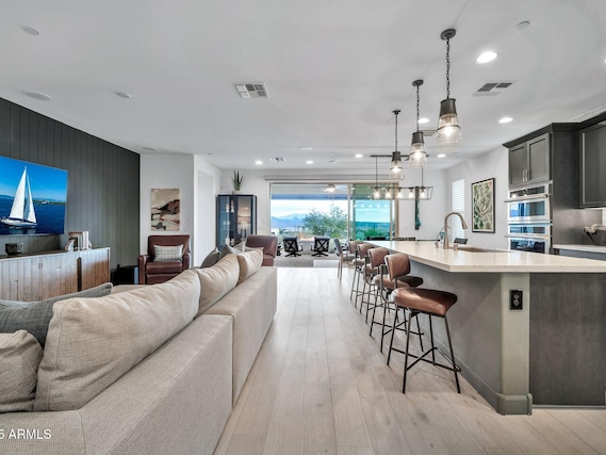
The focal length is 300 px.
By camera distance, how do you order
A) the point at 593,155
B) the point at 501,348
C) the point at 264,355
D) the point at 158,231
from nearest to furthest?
the point at 501,348 → the point at 264,355 → the point at 593,155 → the point at 158,231

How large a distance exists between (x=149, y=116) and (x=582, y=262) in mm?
5147

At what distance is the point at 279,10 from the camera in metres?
2.17

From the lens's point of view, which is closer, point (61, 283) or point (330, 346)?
point (330, 346)

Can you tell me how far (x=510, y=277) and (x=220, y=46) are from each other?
2.90 metres

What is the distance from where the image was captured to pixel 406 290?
2.21m

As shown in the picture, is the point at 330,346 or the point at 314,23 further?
the point at 330,346

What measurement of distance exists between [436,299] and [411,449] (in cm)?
91

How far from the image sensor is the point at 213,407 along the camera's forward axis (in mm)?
1445

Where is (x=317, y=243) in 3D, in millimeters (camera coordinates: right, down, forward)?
(564, 583, 10892)

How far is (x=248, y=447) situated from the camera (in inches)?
61.2

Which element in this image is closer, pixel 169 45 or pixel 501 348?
pixel 501 348

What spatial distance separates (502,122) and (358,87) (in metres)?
2.64

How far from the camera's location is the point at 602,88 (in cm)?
330

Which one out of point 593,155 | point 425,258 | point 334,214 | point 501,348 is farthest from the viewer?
point 334,214

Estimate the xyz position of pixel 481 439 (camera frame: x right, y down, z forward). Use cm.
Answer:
(97, 115, 157)

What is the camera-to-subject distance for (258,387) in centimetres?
212

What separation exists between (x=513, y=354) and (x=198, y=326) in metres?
1.89

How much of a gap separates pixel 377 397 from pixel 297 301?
2599 mm

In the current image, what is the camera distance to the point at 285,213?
13340 millimetres

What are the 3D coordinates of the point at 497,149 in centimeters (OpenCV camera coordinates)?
(400, -159, 594)

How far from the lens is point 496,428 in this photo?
1.66m

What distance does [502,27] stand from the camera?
2.28 m
